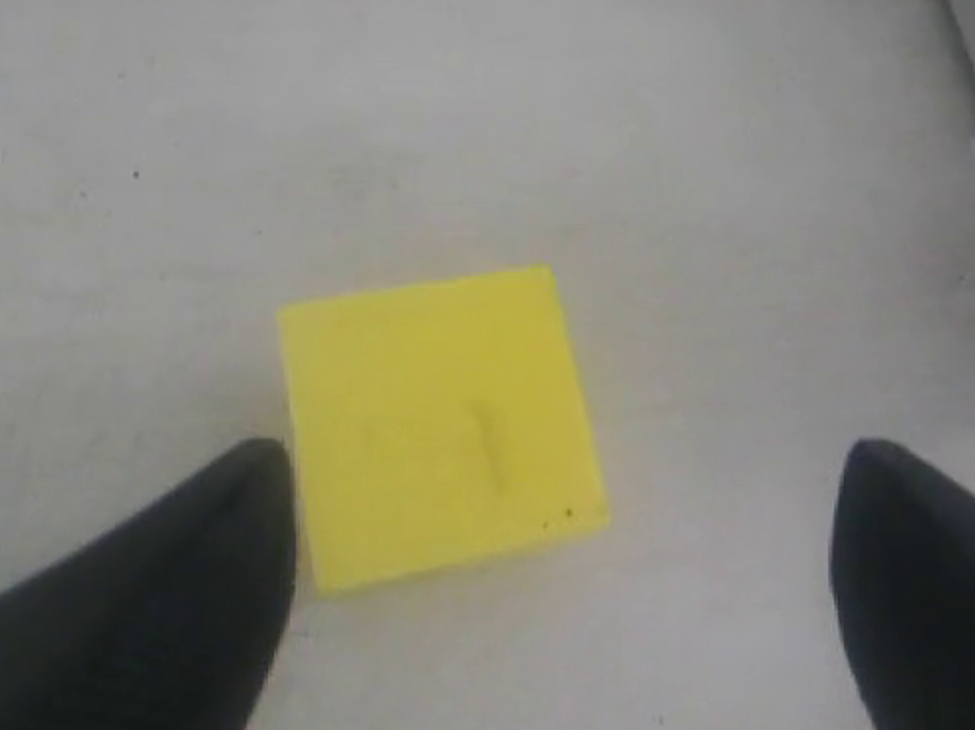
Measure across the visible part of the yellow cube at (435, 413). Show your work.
Physical span ≈ 6.0 cm
Endpoints: (413, 285), (462, 564)
Span in pixels = √((462 - 413)² + (564 - 285)²) = 283 px
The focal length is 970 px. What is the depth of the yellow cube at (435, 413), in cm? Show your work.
Depth = focal length · physical span / span in pixels = 970 · 6.0 / 283 = 20.6 cm
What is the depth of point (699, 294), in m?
0.29
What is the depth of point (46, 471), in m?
0.24
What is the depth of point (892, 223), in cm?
31.0
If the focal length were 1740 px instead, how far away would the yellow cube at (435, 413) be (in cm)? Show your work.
Depth = focal length · physical span / span in pixels = 1740 · 6.0 / 283 = 36.9 cm
